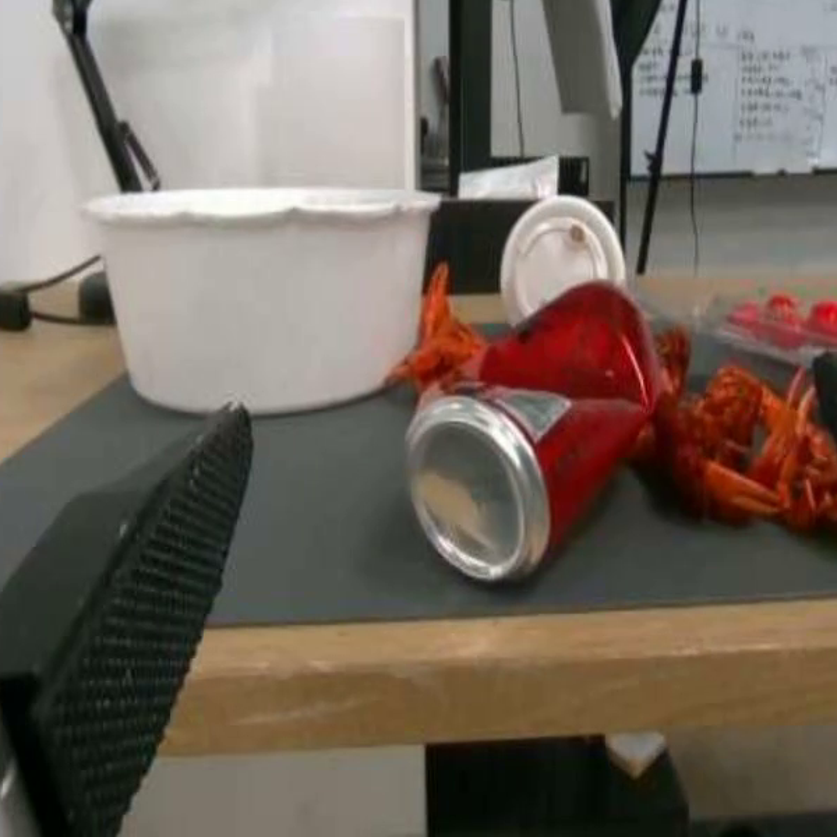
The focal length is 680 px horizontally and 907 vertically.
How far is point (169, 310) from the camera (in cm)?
35.7
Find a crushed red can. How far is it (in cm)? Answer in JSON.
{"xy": [515, 448], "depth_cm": 20.1}
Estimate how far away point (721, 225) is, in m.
2.865
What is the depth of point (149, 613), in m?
0.083
